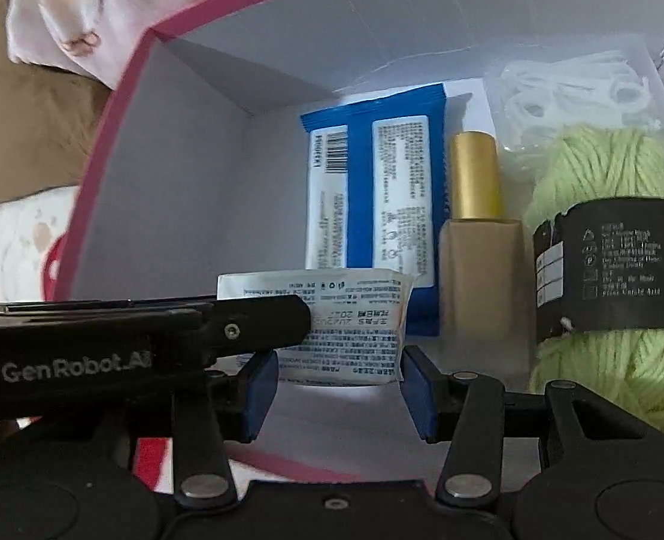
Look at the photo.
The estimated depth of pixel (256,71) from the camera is 257 mm.
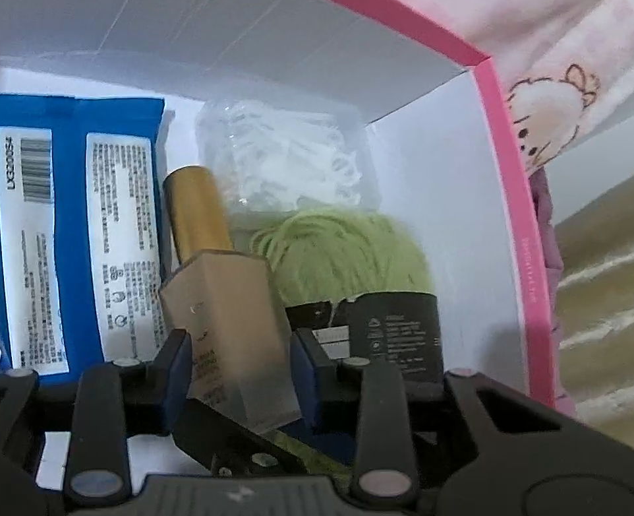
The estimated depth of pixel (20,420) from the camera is 72 mm.
